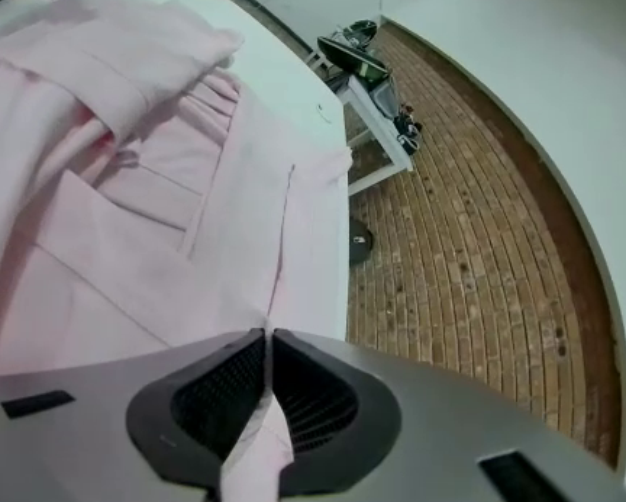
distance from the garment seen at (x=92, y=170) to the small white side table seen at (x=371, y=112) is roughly 46.1 inches
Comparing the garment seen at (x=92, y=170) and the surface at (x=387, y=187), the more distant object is the surface at (x=387, y=187).
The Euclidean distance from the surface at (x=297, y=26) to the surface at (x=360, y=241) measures 154.7 inches.
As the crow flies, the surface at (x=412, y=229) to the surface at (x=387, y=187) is 15.5 inches.
